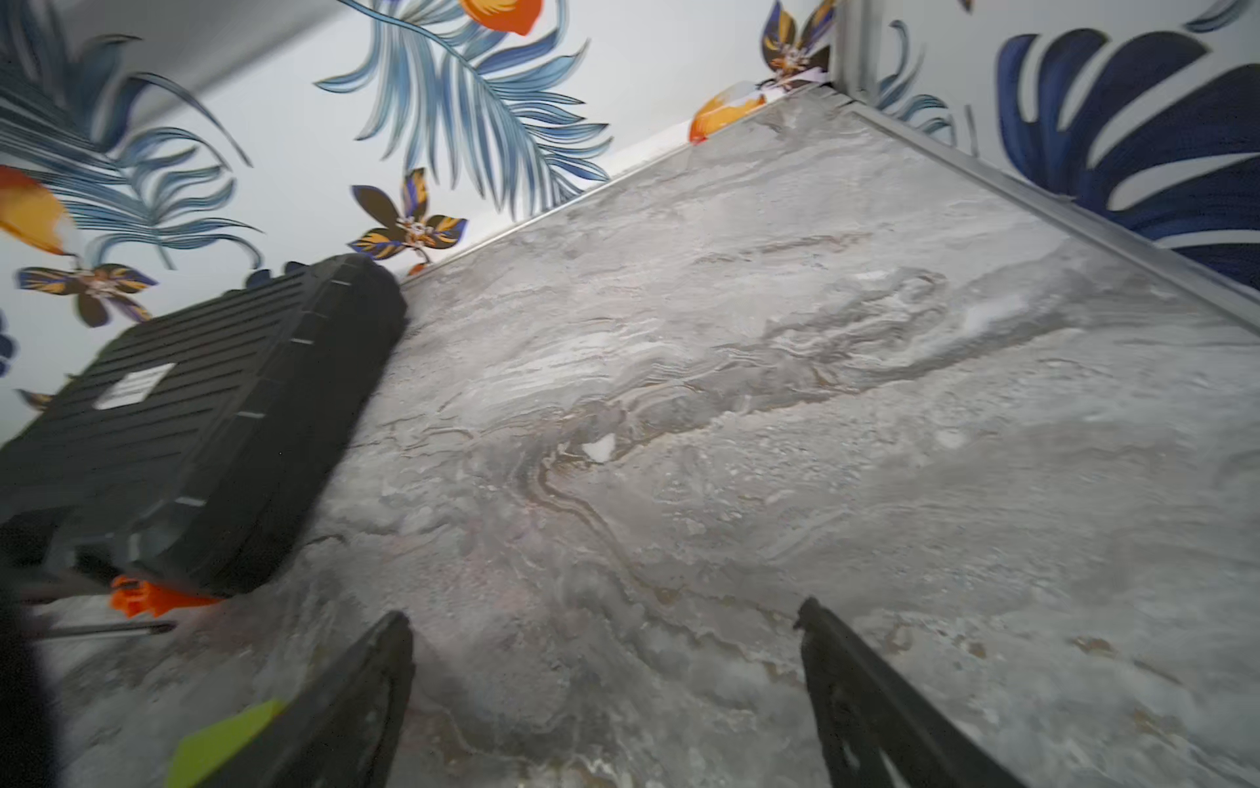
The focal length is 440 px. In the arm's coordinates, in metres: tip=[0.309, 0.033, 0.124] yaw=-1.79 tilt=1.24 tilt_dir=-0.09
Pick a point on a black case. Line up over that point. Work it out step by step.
Black case: at (205, 423)
Spot straight below the gripper: (709, 727)
Offset right in the image ≈ -0.311 m
Offset up in the image ≈ 0.158 m
Image right, in the arm's axes = (cos(yaw), sin(yaw)) = (cos(-1.79), sin(-1.79)) = (-0.217, -0.976)
Image up, in the arm's axes = (-sin(yaw), cos(yaw)) = (0.976, -0.217)
Move = offset right × image right + offset up × image up = -0.311 × (-0.217, -0.976) + 0.158 × (0.976, -0.217) = (0.222, 0.269) m
Goal = tip + move = (0.309, 0.033) + (0.222, 0.269) = (0.531, 0.302) m
Distance to move = √(0.222² + 0.269²) = 0.349 m
Lined up to begin with (within 0.02 m)? 0.349 ≥ 0.02, so no
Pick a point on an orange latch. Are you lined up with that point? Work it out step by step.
Orange latch: at (146, 596)
Spot straight below the gripper: (709, 727)
Offset right in the image ≈ -0.329 m
Offset up in the image ≈ 0.065 m
Image right, in the arm's axes = (cos(yaw), sin(yaw)) = (cos(-1.79), sin(-1.79)) = (-0.217, -0.976)
Image up, in the arm's axes = (-sin(yaw), cos(yaw)) = (0.976, -0.217)
Move = offset right × image right + offset up × image up = -0.329 × (-0.217, -0.976) + 0.065 × (0.976, -0.217) = (0.135, 0.307) m
Goal = tip + move = (0.309, 0.033) + (0.135, 0.307) = (0.444, 0.340) m
Distance to move = √(0.135² + 0.307²) = 0.335 m
Lined up (within 0.02 m)? 0.335 ≥ 0.02, so no
